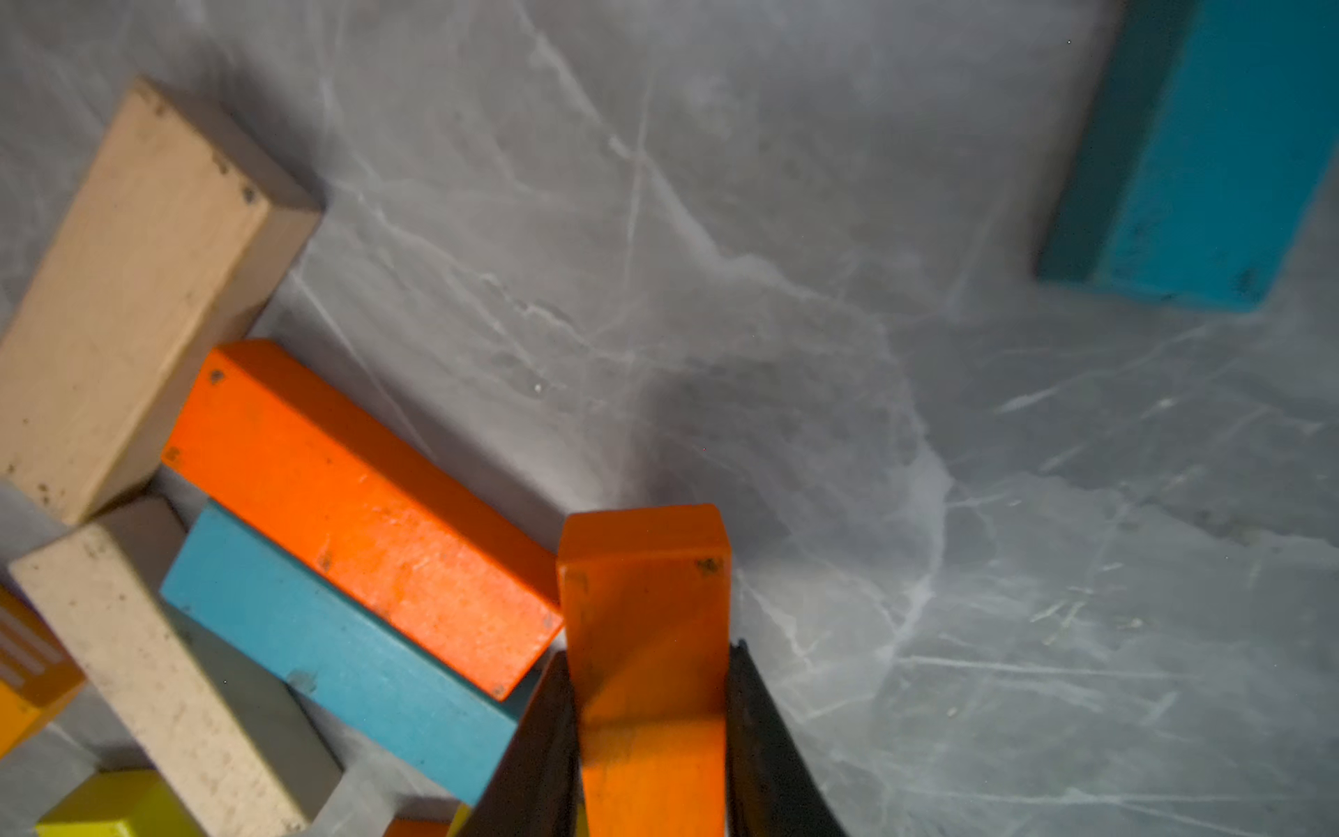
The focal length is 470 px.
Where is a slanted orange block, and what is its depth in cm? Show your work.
Pixel: (644, 565)
Edges: (570, 670), (727, 670)
Span in pixels = 727 - 570 = 157 px
Physical span ~ 2.8 cm
Distance from the camera = focal length * physical span / span in pixels = 470 * 2.8 / 157 = 8.4 cm
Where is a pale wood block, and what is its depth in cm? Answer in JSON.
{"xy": [225, 734], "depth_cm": 12.1}
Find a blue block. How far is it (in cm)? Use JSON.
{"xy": [1206, 149], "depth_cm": 7.5}
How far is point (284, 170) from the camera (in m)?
0.099
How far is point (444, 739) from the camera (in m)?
0.115
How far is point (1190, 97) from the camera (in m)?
0.073
